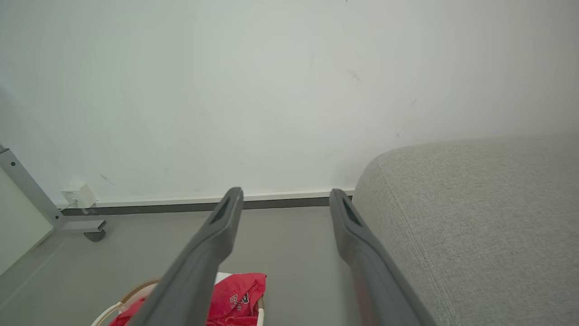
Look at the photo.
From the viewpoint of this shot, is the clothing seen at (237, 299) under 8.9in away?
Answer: No
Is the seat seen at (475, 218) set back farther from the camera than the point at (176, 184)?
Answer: No
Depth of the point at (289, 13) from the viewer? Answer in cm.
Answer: Around 49.0cm
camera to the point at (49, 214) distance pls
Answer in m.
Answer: Around 0.718m
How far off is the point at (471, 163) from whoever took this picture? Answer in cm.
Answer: Around 31.1cm
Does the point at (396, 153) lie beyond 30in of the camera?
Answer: No
